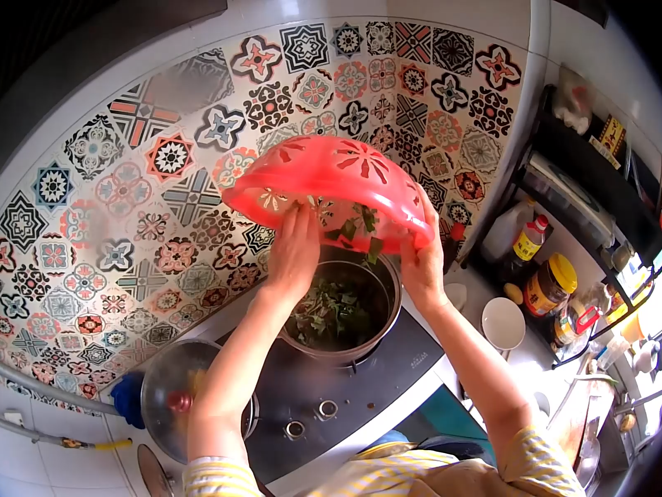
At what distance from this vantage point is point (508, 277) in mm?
626

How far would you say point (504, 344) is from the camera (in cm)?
52.5

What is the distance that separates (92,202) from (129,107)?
0.574 feet

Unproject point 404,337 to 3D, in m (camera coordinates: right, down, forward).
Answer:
(0.192, 0.223, 0.606)

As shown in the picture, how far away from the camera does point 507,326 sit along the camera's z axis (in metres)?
0.528

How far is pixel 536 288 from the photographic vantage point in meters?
0.538

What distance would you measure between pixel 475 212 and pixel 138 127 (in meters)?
0.731

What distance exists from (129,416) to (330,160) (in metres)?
0.881

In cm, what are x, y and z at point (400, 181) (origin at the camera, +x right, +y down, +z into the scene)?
(6.9, -6.5, 23.7)

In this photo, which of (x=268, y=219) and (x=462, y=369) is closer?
(x=462, y=369)

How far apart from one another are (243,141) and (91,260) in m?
0.387

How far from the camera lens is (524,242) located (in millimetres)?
519

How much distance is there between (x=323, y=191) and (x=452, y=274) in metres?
0.652

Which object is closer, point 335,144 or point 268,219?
point 335,144

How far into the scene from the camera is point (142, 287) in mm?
463

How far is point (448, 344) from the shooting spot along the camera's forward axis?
0.931 feet

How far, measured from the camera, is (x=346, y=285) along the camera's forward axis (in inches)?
22.43

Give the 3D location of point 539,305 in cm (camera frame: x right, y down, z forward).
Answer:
(59.8, 14.7, 53.1)

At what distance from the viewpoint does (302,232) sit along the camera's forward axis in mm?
358

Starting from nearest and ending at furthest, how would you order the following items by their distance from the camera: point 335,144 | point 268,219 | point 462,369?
1. point 335,144
2. point 462,369
3. point 268,219

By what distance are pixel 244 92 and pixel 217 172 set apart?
0.163 m

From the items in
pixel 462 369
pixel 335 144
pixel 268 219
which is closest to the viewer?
pixel 335 144
